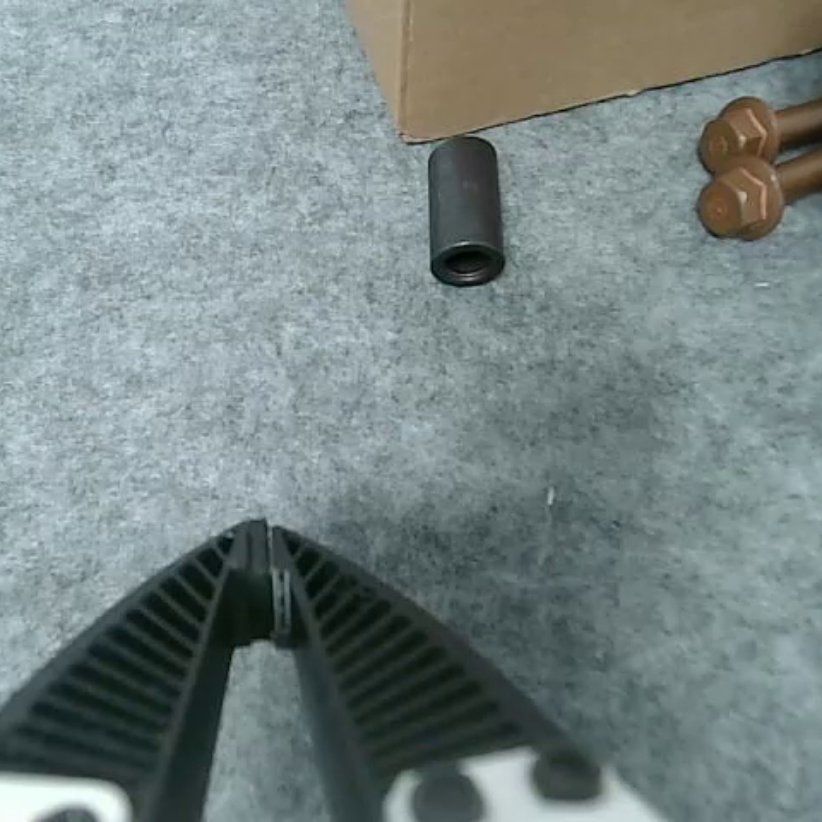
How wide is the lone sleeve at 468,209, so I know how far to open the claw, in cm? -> approx. 1.8 cm
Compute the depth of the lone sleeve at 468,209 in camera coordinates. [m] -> approx. 0.190 m
